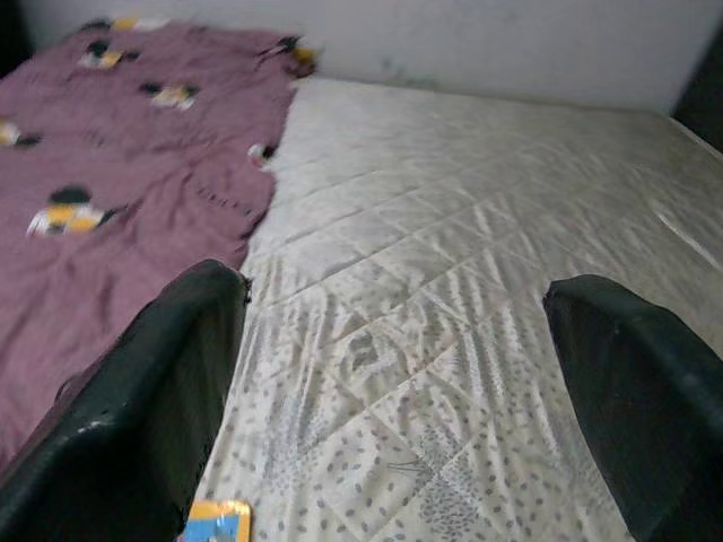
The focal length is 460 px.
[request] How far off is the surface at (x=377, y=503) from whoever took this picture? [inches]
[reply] 16.3
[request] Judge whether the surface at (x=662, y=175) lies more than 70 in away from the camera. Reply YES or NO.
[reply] NO
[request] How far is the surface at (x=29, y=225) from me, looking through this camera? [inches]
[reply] 25.1
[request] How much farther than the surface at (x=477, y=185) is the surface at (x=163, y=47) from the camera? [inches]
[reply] 8.8
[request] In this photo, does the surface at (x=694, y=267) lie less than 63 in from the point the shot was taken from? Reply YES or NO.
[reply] YES
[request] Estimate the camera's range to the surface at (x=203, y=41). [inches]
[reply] 46.0
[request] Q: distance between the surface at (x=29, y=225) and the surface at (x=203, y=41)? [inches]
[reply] 29.2
